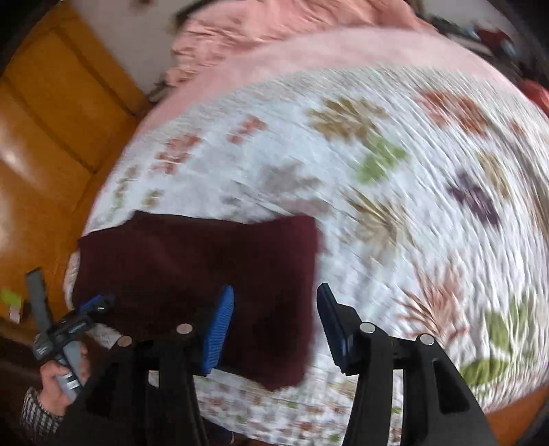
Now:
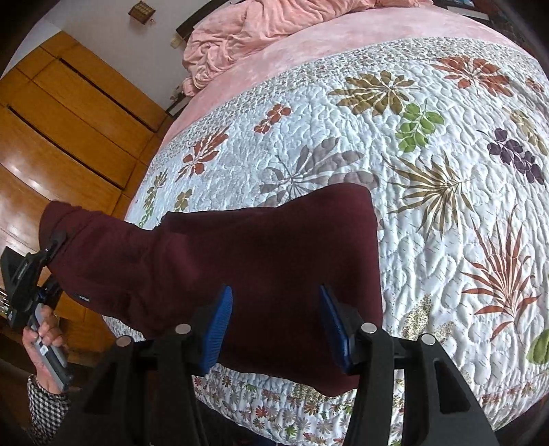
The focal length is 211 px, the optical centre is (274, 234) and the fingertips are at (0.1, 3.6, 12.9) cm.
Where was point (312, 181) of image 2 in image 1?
[272, 201]
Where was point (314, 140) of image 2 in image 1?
[280, 160]
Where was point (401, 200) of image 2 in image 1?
[349, 230]
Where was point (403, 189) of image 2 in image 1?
[352, 220]
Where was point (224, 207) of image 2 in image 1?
[189, 214]
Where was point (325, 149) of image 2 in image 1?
[289, 171]
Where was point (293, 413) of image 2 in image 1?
[244, 404]
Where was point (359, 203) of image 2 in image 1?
[308, 233]
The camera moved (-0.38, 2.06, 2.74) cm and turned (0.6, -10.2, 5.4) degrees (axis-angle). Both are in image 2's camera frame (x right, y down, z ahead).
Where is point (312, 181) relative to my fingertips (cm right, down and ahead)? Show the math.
Match in image 1: (272, 201)
Lens distortion: too large to triangulate
Depth by eye ≈ 23.6 cm
Right of the camera ≈ 4.4 cm
Down from the camera ≈ -6.2 cm
From the fingertips = (right, down, depth) − fingertips = (4.4, -6.2, 23.6) − (0.1, 3.6, 12.9) = (4.3, -9.8, 10.7) cm
Is that point where the fingertips would close? no
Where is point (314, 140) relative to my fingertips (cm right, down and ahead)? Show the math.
Match in image 1: (280, 160)
Lens distortion: too large to triangulate
Depth by eye ≈ 26.3 cm
Right of the camera ≈ 5.4 cm
Down from the camera ≈ -12.8 cm
From the fingertips = (right, down, depth) − fingertips = (5.4, -12.8, 26.3) − (0.1, 3.6, 12.9) = (5.3, -16.4, 13.4) cm
Is that point where the fingertips would close? no
